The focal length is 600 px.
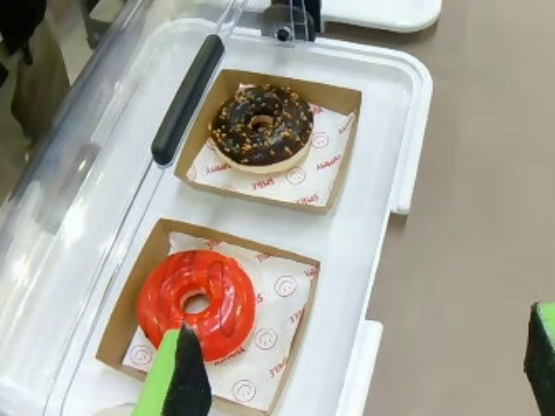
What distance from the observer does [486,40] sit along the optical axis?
0.612 m

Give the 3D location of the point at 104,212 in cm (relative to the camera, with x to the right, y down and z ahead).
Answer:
(-15.7, 0.5, 52.9)

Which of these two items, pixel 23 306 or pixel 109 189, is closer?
pixel 23 306

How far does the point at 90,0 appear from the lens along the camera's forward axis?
1855mm

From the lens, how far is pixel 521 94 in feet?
1.880

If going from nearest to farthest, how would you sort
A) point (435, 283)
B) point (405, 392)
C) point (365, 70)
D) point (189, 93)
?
point (189, 93), point (405, 392), point (435, 283), point (365, 70)

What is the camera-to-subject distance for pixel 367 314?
0.476 metres

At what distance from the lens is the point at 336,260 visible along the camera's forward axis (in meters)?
0.492

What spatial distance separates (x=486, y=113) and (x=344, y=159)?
16.2 centimetres

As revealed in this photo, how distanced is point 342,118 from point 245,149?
0.352ft

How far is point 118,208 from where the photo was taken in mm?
531

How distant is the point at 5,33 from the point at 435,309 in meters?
0.812

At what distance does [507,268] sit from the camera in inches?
19.06

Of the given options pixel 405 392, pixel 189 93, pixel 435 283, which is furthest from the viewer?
pixel 435 283

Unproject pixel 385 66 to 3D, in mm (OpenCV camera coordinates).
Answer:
(107, -140, 575)

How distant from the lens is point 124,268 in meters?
0.498

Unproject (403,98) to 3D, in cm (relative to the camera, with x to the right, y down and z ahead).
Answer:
(12.3, -10.6, 56.6)

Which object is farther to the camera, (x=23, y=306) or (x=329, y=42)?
(x=329, y=42)

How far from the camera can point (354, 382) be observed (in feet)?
1.394

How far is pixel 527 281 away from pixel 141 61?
440 mm

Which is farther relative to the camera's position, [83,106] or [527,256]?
[83,106]

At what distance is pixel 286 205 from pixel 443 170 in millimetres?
153

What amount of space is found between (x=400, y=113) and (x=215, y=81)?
0.592 ft
